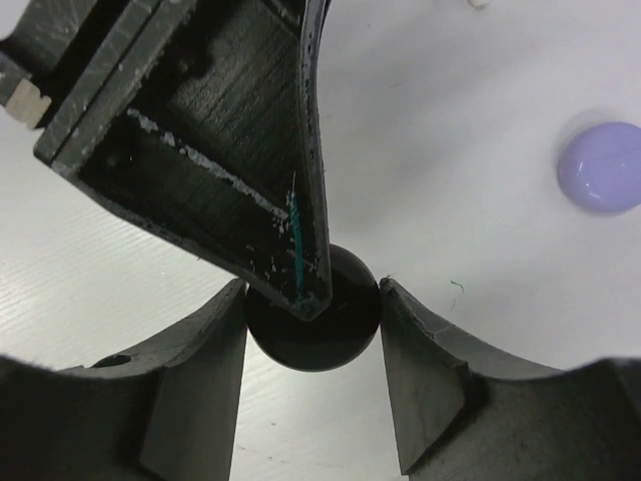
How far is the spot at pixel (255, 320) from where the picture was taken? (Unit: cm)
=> 13.5 centimeters.
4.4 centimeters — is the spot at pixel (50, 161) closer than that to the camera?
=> No.
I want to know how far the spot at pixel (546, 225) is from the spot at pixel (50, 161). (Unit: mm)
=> 235 millimeters.
